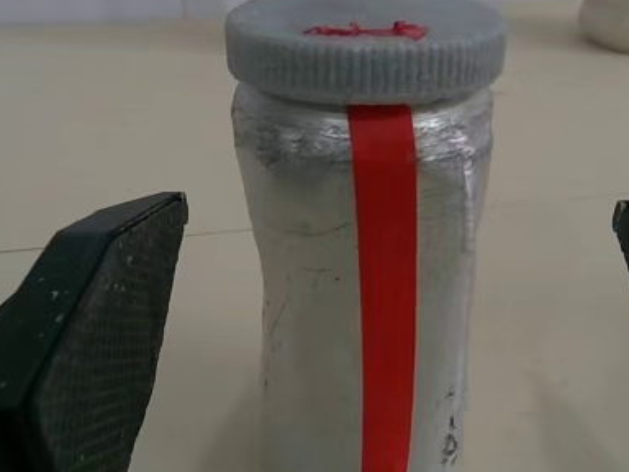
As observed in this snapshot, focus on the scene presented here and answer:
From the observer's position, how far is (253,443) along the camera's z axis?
160mm

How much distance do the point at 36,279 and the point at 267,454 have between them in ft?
0.29

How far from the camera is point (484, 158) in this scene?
10.1 centimetres

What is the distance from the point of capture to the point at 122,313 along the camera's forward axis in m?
0.08

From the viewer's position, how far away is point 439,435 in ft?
0.43

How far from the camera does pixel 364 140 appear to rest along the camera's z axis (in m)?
0.09

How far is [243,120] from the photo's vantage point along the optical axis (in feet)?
0.33

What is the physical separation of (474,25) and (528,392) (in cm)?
10.7

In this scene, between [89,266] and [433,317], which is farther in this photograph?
[433,317]

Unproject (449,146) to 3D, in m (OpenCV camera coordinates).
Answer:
(0.020, -0.013, 0.094)

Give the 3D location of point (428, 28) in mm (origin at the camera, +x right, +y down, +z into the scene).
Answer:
(17, -31, 95)

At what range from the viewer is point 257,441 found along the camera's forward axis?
0.16 meters

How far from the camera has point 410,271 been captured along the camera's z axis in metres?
0.10

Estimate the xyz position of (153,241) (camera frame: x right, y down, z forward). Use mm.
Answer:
(-21, 1, 88)

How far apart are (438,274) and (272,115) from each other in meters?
0.04

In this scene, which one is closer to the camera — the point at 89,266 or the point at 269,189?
the point at 89,266

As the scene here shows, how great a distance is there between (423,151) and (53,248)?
5.0 centimetres

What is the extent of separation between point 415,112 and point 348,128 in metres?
0.01

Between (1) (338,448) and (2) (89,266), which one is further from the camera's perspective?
(1) (338,448)

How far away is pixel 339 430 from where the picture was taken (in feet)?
0.41

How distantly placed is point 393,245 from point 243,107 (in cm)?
3.2
